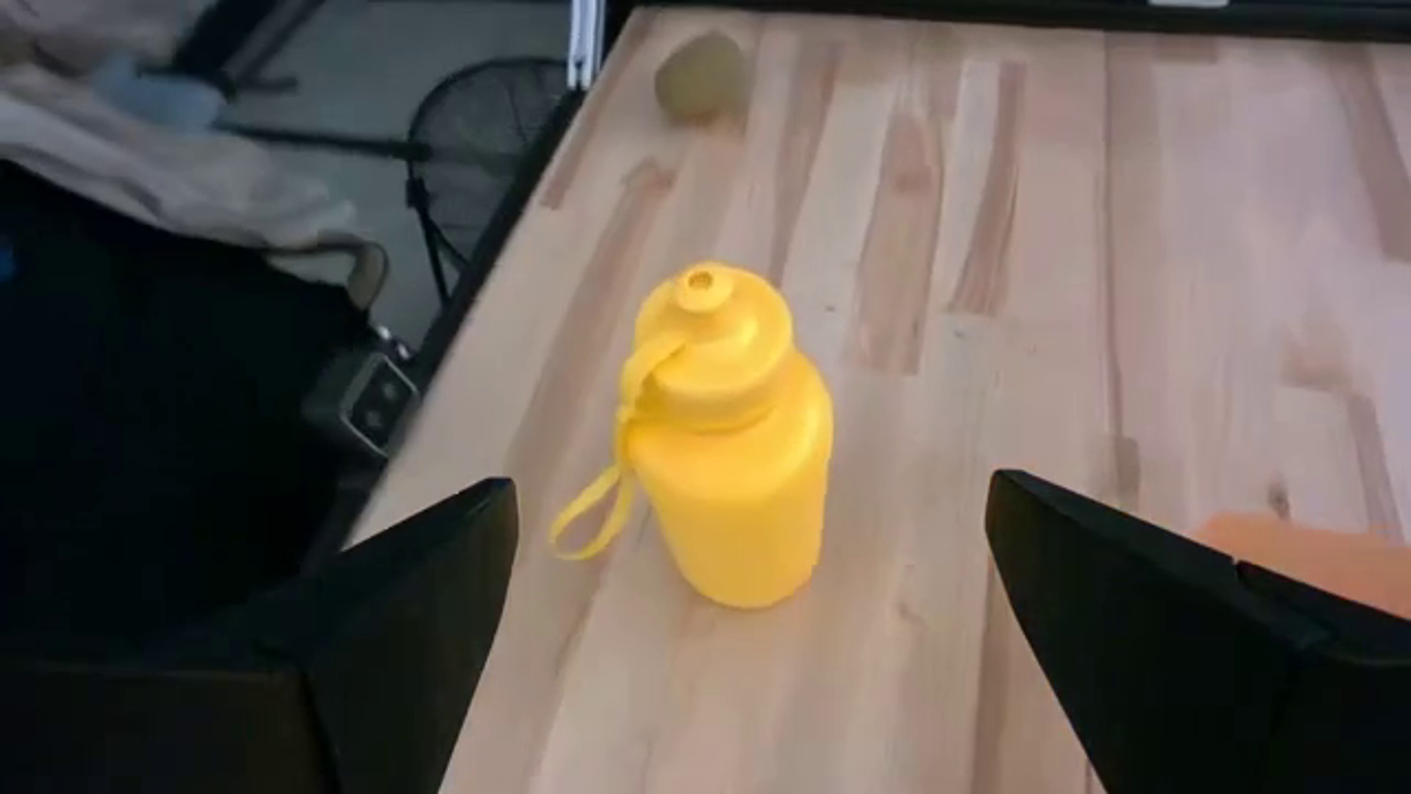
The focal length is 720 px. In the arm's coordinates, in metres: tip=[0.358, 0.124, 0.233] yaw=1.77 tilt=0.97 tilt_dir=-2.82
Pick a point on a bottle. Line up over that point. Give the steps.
Bottle: pixel (722, 440)
Going straight down, the gripper lands at: (822, 744)
Offset right in the picture ≈ -0.020 m
Offset up in the picture ≈ 0.062 m
Picture right, in the arm's axes = (cos(yaw), sin(yaw)) = (cos(1.77), sin(1.77)) = (-0.198, 0.980)
Picture up, in the arm's axes = (-sin(yaw), cos(yaw)) = (-0.980, -0.198)
Move = offset right * picture right + offset up * picture up = -0.020 * (-0.198, 0.980) + 0.062 * (-0.980, -0.198) = (-0.057, -0.032) m
New position = tip + move = (0.358, 0.124) + (-0.057, -0.032) = (0.301, 0.092) m
Length of the move = sqrt((-0.057)^2 + (-0.032)^2) = 0.065 m
Lined up to begin with (within 0.02 m)? 0.065 >= 0.02, so no
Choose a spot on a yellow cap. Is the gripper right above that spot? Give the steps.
Yellow cap: pixel (717, 307)
Going straight down, the gripper lands at: (822, 744)
Offset right in the picture ≈ -0.015 m
Offset up in the picture ≈ 0.077 m
Picture right, in the arm's axes = (cos(yaw), sin(yaw)) = (cos(1.77), sin(1.77)) = (-0.198, 0.980)
Picture up, in the arm's axes = (-sin(yaw), cos(yaw)) = (-0.980, -0.198)
Move = offset right * picture right + offset up * picture up = -0.015 * (-0.198, 0.980) + 0.077 * (-0.980, -0.198) = (-0.072, -0.030) m
New position = tip + move = (0.358, 0.124) + (-0.072, -0.030) = (0.286, 0.094) m
Length of the move = sqrt((-0.072)^2 + (-0.030)^2) = 0.078 m
Lined up (within 0.02 m)? 0.078 >= 0.02, so no
